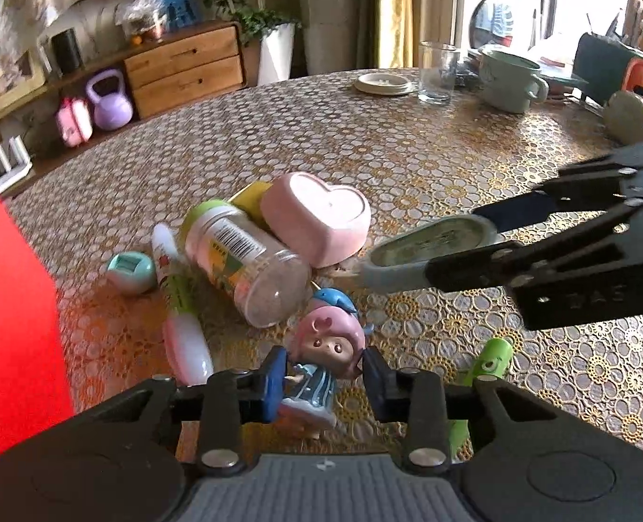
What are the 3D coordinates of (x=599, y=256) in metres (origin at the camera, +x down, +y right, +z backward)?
(-0.002, 0.093, -0.092)

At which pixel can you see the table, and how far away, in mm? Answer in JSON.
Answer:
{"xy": [446, 154], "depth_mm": 322}

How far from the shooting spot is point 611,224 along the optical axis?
0.321ft

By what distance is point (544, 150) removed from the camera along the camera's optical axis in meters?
0.337

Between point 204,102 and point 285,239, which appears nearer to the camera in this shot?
point 285,239

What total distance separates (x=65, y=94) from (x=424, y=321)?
1.667 meters

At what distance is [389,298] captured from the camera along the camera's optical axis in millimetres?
206

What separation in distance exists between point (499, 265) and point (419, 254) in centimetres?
6.9

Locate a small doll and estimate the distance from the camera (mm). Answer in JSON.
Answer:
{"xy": [328, 357], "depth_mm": 142}

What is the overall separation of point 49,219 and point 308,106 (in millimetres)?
333

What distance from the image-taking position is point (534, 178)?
29.4 cm

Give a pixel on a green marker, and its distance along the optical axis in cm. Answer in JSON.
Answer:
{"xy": [489, 361], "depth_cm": 15.4}

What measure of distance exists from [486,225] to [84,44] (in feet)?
6.055

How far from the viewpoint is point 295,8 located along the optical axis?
147.1cm

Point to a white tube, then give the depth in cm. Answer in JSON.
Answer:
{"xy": [179, 314], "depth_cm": 18.4}

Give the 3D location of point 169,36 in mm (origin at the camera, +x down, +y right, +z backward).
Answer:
(-994, -670, -1224)

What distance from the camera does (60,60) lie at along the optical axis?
41.83 inches

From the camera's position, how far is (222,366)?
0.180 m

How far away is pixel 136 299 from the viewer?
8.44 inches

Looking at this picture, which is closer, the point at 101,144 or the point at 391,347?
the point at 391,347

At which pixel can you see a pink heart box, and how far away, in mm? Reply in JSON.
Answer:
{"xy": [319, 220], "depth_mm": 201}

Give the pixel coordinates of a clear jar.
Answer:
[243, 257]

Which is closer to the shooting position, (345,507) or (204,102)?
(345,507)
